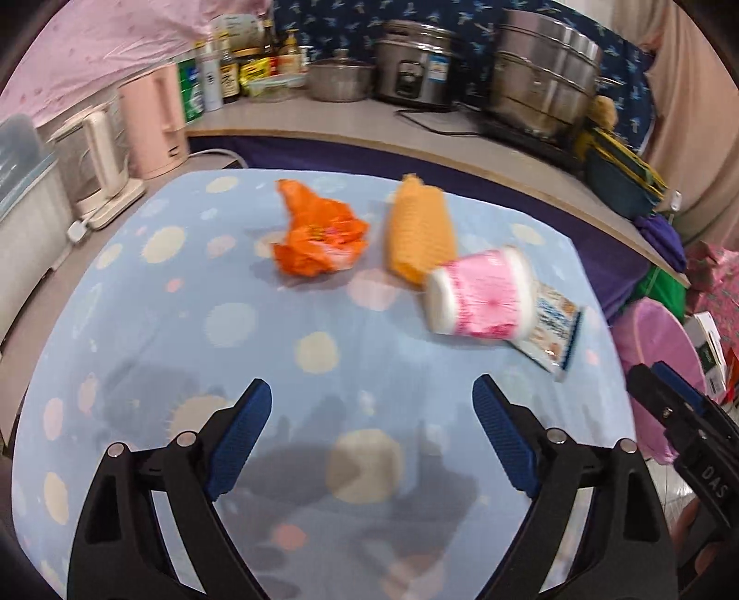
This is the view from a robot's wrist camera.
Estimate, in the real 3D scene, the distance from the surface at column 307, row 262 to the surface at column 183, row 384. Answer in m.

About 0.140 m

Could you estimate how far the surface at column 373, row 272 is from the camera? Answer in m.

About 0.268 m

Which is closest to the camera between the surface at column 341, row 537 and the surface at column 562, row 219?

The surface at column 341, row 537

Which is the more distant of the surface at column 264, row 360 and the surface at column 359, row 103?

The surface at column 359, row 103

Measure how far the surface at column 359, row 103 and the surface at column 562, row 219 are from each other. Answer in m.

About 0.562 m

